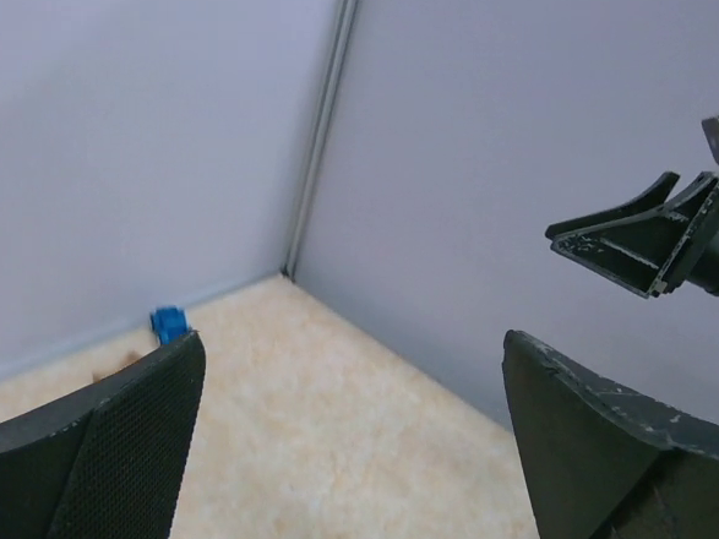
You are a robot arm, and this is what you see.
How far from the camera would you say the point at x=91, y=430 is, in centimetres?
~8.4 cm
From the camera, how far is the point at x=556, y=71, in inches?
~31.1 in
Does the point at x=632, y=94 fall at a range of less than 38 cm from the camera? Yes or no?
No
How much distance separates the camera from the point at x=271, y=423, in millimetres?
~814 mm
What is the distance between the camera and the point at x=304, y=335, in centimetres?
~101.7 cm
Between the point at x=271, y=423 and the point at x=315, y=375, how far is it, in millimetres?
~140 mm
